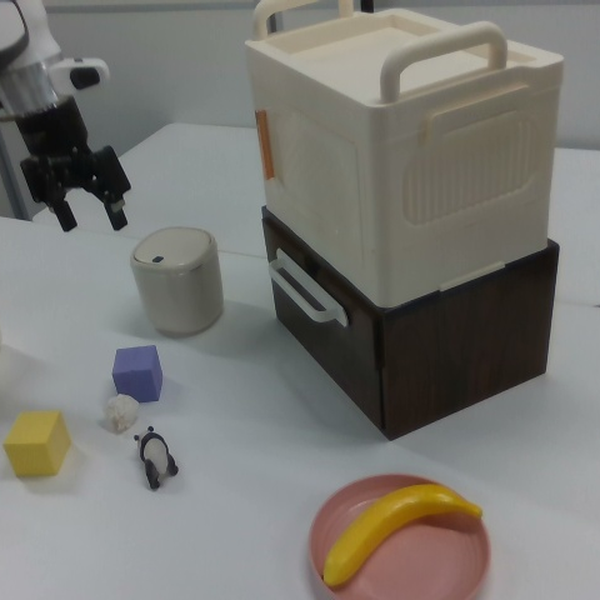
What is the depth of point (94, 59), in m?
0.89
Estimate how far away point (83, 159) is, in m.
0.91
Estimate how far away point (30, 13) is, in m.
0.83
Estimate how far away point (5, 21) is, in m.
0.78
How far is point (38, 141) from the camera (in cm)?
89.2
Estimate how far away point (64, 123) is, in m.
0.89
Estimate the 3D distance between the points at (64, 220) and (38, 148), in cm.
12.4
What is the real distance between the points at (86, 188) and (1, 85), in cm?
14.9
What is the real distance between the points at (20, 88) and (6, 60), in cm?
5.7
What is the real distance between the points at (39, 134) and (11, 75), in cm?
7.2
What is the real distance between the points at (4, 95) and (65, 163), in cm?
10.5
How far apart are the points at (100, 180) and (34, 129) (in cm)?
9.8
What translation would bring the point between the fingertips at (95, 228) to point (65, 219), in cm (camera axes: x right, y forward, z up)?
-4.2, 1.4, 1.3
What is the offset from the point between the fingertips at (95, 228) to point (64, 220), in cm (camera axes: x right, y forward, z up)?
-4.4, 1.2, 1.1
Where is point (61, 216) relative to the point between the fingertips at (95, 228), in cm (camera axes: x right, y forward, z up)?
-4.6, 0.9, 1.6
